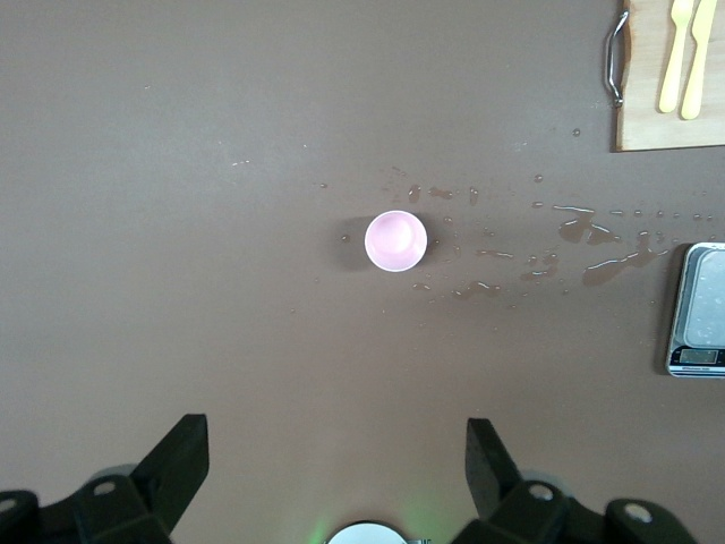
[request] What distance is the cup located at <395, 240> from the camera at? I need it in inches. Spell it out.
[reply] Twenty-three inches
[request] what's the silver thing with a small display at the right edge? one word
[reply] Scale
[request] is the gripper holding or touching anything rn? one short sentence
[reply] No, the gripper isn't holding or touching anything.
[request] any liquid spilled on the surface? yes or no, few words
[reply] Yes, drops and small puddles.
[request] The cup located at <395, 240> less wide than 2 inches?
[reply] Nope
